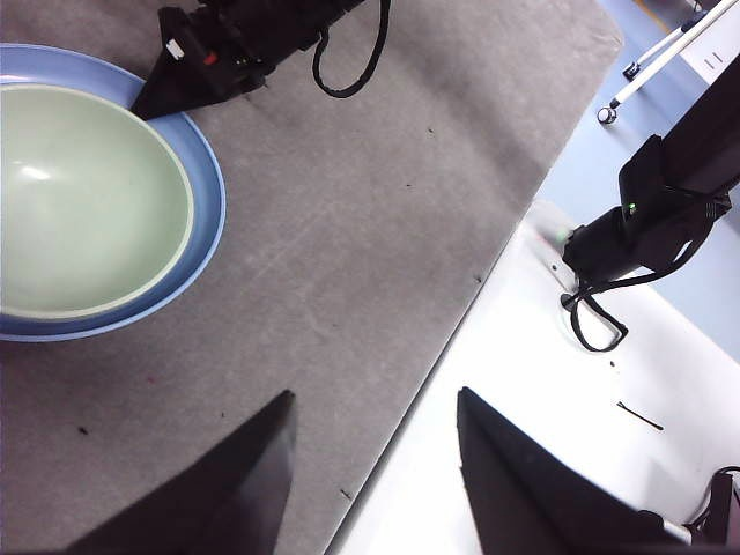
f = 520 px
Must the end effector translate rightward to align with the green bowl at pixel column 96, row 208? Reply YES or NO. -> NO.
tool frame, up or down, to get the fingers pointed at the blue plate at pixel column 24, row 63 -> Up.
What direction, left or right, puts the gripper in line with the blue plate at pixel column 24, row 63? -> Left.
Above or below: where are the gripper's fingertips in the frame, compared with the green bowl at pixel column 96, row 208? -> Below.
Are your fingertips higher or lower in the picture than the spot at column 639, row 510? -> Higher.
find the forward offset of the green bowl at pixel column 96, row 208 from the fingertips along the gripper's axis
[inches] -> 9.1 in.
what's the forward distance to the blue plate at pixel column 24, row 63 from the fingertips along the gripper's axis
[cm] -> 25.2 cm.
